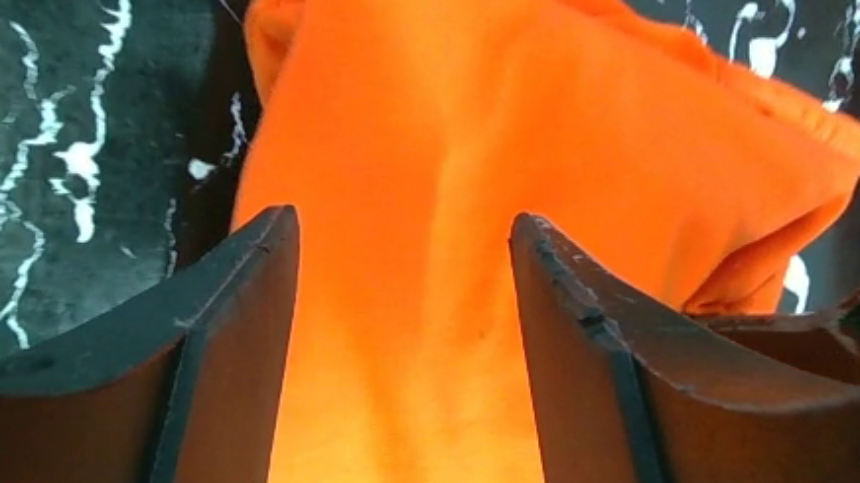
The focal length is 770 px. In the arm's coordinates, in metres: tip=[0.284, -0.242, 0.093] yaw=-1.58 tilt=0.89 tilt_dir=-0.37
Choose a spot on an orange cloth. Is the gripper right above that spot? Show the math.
Orange cloth: pixel (454, 79)
Going straight down, the gripper lands at: (334, 205)
Offset right in the picture ≈ 0.029 m
Offset up in the picture ≈ 0.031 m
Picture right, in the arm's axes = (cos(yaw), sin(yaw)) = (cos(-1.58), sin(-1.58)) = (-0.009, -1.000)
Picture up, in the arm's axes = (-sin(yaw), cos(yaw)) = (1.000, -0.009)
Move = offset right · picture right + offset up · picture up = 0.029 · (-0.009, -1.000) + 0.031 · (1.000, -0.009) = (0.031, -0.029) m
Goal = tip + move = (0.284, -0.242) + (0.031, -0.029) = (0.315, -0.271) m
Distance to move = √(0.031² + (-0.029)²) = 0.042 m
Lined up (within 0.02 m)? 0.042 ≥ 0.02, so no
